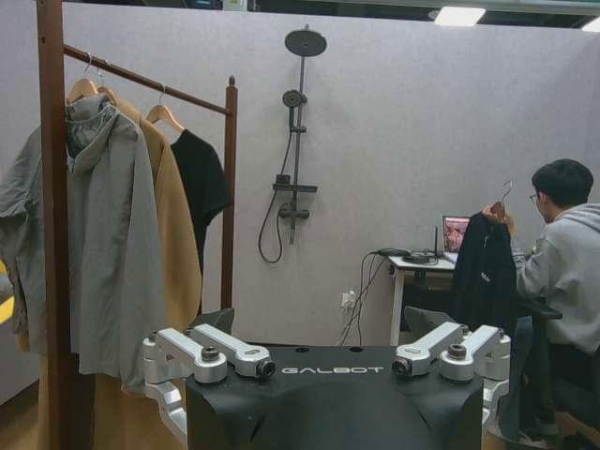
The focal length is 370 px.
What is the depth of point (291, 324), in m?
2.537
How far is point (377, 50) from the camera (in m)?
2.340
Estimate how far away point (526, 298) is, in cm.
147.1
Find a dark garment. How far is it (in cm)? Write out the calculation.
Pixel: (484, 285)
Endpoints: (454, 276), (515, 274)
Apparent span = sqrt((515 - 454)**2 + (276 - 274)**2) = 61 px
True span ~ 26.1 cm
Depth = focal length * true span / apparent span = 370 * 26.1 / 61 = 158.3 cm
